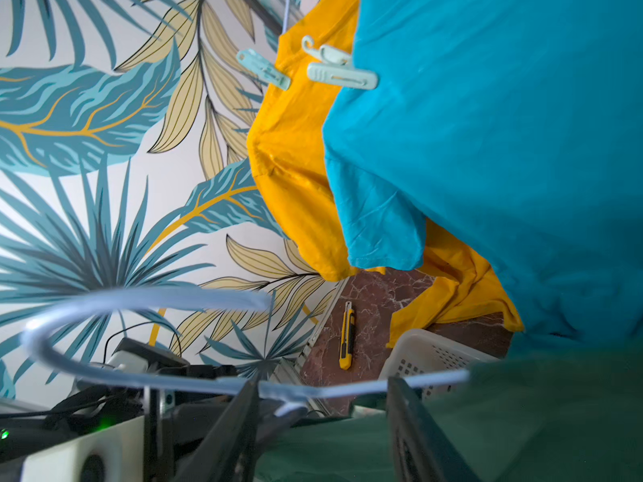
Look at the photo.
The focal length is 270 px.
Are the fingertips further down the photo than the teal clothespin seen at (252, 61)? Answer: Yes.
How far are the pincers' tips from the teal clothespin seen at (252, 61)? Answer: The fingertips are 29.1 cm from the teal clothespin seen at (252, 61).
